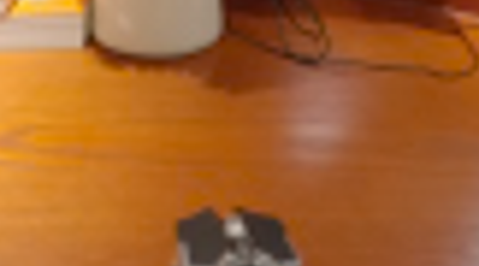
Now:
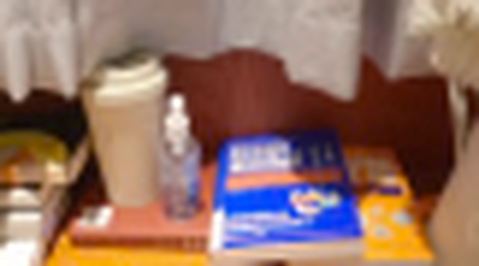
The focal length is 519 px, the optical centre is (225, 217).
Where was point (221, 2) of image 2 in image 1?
out of view
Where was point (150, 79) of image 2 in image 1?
out of view
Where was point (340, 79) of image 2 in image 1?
out of view
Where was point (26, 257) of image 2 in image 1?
out of view
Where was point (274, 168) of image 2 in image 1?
out of view
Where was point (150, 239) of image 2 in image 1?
out of view
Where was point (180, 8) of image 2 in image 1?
out of view
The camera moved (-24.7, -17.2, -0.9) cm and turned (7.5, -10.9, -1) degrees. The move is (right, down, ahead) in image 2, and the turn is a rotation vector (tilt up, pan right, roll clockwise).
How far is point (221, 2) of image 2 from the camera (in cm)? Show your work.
In image 1: out of view, so can't triangulate
Depth ≈ 52.6 cm
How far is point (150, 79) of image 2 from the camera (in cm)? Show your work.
In image 1: out of view, so can't triangulate
Depth ≈ 49.4 cm
